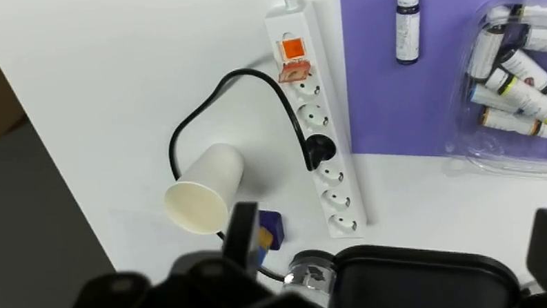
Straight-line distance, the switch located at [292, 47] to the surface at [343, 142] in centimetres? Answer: 14.8 centimetres
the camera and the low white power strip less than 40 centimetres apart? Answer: no
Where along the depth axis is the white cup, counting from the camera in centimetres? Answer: 66.7 centimetres
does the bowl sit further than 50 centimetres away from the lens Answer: no bowl in this image
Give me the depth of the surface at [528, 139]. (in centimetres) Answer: 58.1 centimetres
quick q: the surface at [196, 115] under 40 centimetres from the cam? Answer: no
